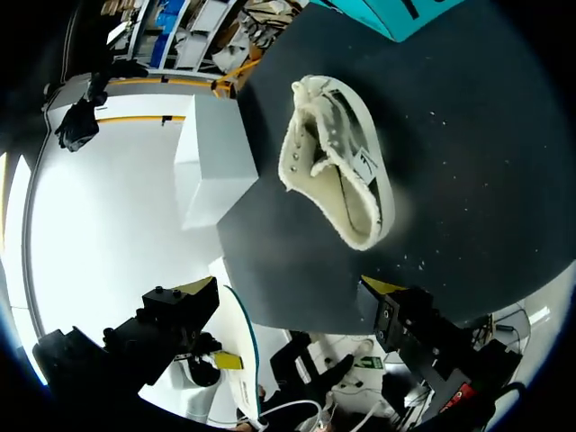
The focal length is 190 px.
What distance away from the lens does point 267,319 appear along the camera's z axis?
0.510 metres

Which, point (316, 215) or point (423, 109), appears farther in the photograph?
point (316, 215)

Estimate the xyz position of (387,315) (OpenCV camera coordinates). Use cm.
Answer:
(4.3, 4.4, 6.7)

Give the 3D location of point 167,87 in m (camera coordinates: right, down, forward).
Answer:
(-1.349, -1.403, 1.442)

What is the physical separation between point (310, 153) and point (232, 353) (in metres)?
0.307

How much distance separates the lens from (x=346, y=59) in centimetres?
22.8

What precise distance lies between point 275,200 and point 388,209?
24.9 centimetres

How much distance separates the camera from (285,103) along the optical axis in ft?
1.138

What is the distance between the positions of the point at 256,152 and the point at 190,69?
215.2 cm

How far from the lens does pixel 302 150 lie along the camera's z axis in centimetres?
24.0

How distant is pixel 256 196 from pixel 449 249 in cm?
41.5

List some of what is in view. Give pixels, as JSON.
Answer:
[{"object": "shoe", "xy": [337, 172]}]

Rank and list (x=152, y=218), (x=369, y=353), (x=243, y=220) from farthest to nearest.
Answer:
(x=152, y=218) > (x=369, y=353) > (x=243, y=220)

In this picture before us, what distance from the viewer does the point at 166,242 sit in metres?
1.269

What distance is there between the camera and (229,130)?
44.2 centimetres

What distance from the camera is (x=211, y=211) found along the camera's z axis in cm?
55.4

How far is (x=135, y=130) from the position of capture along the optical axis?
4.273 feet

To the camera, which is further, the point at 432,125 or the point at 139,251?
the point at 139,251
